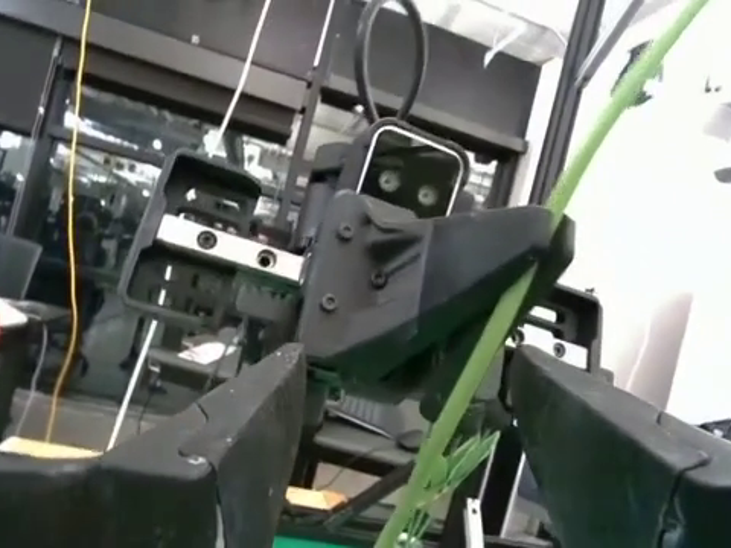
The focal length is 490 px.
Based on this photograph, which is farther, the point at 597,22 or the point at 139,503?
the point at 597,22

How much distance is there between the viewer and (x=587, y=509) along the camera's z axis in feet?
0.247

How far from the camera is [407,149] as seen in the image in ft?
0.674

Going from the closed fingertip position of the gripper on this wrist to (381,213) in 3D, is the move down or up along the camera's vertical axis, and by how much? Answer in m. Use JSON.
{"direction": "up", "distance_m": 0.040}

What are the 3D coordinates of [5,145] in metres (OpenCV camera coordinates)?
(-2.192, -0.784, 2.923)

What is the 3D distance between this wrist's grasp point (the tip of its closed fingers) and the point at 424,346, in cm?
3.7

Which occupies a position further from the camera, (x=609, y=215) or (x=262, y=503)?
(x=609, y=215)

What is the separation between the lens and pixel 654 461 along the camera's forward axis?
0.200ft

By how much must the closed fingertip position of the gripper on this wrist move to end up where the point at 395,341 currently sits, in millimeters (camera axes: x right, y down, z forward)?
(2, 0, 37)

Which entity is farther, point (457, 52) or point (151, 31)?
point (457, 52)

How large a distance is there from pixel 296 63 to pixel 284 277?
3.109 meters

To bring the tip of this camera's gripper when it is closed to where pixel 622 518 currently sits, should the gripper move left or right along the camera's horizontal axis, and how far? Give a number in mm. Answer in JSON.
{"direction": "right", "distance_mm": 28}

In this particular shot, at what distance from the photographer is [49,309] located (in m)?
2.605

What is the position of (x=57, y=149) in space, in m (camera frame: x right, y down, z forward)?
(-1.961, -0.789, 3.069)

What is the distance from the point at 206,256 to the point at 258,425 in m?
0.095

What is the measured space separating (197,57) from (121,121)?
2.298ft

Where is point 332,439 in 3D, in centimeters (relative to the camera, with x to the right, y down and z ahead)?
(-7.4, 37.0, 110.0)

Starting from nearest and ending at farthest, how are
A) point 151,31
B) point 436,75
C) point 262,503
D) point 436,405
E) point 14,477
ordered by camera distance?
point 14,477 → point 262,503 → point 436,405 → point 151,31 → point 436,75

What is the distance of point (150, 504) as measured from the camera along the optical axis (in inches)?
1.75

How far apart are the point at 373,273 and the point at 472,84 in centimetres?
345.1

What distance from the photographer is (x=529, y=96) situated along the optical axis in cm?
336.4

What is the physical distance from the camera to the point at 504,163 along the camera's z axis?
11.421ft

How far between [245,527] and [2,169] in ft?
12.036

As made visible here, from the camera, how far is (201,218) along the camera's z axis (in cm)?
16.6

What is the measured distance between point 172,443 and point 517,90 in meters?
3.668

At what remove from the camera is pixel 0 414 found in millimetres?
2307

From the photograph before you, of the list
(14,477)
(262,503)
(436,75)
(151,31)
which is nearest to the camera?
(14,477)
